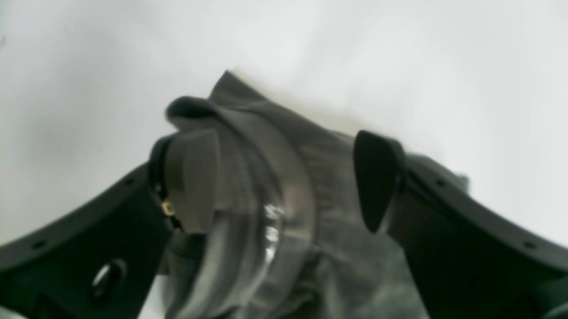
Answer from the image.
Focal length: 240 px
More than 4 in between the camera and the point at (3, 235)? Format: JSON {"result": true}
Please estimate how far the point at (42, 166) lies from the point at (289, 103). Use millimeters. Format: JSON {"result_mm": 236}
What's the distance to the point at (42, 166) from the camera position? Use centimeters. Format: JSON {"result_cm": 21.9}
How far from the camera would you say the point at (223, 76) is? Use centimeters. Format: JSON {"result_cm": 23.9}
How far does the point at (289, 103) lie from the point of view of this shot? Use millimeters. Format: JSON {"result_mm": 242}
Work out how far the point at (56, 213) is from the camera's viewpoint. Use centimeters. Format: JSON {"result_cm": 21.5}
